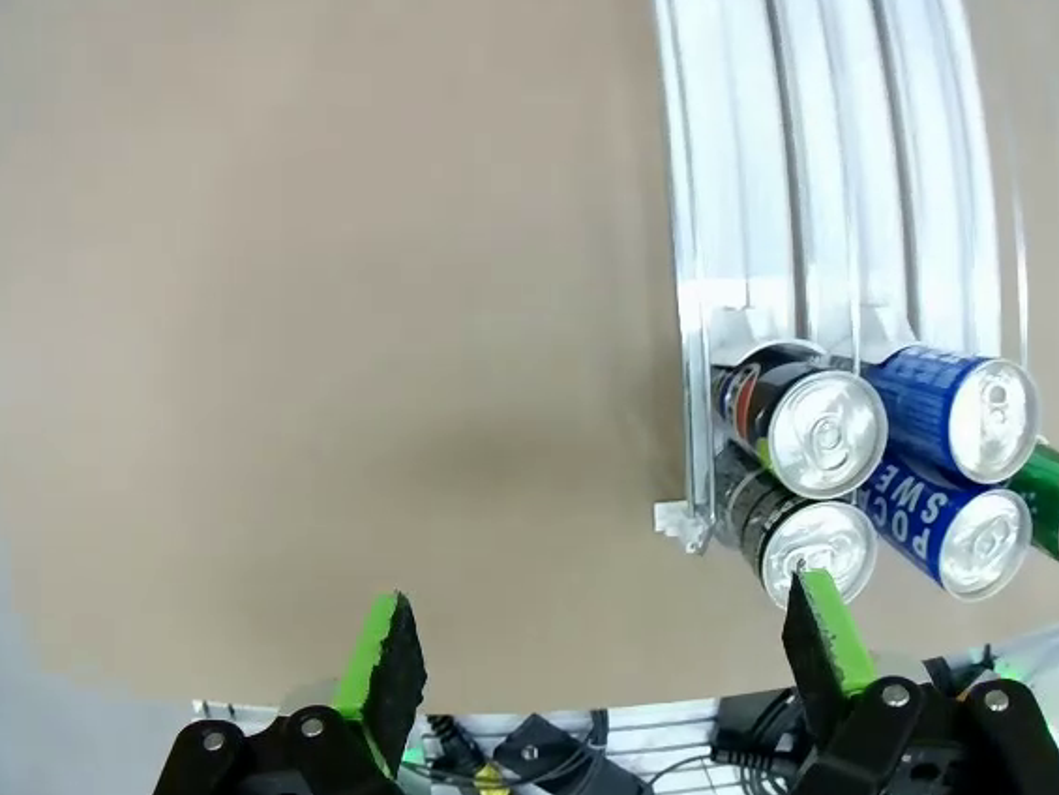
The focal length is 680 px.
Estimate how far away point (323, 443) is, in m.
0.38
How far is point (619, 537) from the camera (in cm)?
39.4
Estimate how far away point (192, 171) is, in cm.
35.2
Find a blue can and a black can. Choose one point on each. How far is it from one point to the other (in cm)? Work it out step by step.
Blue can: at (960, 533), depth ≈ 24.7 cm
Black can: at (810, 420), depth ≈ 25.6 cm
Difference across the image ≈ 8.4 cm
Depth difference = 25.6 - 24.7 = 0.9 cm
Total distance = √(difference across the image² + depth difference²) = √(8.4² + 0.9²) = 8.4 cm
